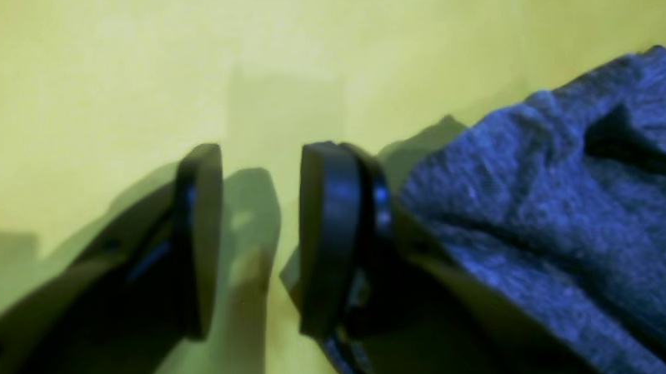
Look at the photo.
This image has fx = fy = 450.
camera to point 444,132 distance pls
(Unit: millimeters) No need to be exact.
approximately 186 mm

camera to point 580,62 distance pls
(Unit: millimeters) No need to be exact.
approximately 221 mm

camera to point 252,191 distance pls
(Unit: millimeters) No need to be exact.
approximately 149 mm

